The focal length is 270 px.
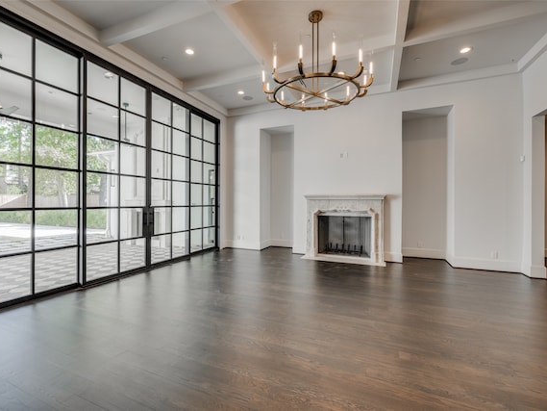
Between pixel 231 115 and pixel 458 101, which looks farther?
pixel 231 115

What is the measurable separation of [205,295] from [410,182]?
5.15 m

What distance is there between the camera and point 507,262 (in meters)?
5.03

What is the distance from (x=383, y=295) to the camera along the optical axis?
3670 millimetres

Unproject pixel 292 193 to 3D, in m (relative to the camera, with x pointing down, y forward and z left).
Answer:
(-0.32, 7.31, -0.51)

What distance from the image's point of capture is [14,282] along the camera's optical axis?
3.39 metres

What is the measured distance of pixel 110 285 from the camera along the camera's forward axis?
3914mm

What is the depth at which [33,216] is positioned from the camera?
3.24 meters

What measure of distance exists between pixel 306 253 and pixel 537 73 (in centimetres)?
503

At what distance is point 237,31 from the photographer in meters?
3.63

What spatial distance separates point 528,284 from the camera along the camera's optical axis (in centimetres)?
426

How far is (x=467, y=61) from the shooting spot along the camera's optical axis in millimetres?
4788

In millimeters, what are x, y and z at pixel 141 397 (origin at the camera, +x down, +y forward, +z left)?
(1214, 1672, 840)

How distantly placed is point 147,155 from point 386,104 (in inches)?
194

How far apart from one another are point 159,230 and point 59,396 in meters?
3.72

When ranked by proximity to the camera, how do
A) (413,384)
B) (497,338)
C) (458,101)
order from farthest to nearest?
(458,101) > (497,338) > (413,384)

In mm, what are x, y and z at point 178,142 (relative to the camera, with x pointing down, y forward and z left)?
(-1356, 5726, 2072)

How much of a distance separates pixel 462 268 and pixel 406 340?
12.1ft

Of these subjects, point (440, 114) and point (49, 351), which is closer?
point (49, 351)

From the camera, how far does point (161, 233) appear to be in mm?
5189

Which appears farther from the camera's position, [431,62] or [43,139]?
[431,62]

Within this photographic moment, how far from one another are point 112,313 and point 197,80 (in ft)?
14.8

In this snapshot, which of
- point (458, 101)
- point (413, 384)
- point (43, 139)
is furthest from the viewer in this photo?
point (458, 101)
